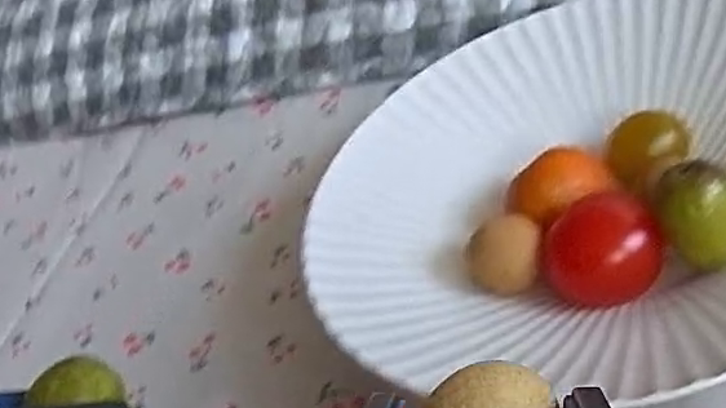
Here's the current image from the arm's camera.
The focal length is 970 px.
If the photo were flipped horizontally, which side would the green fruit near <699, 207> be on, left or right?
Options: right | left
left

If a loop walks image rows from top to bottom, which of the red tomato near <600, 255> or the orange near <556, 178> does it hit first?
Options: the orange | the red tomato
the orange

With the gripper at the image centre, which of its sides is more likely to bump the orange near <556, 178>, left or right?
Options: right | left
right

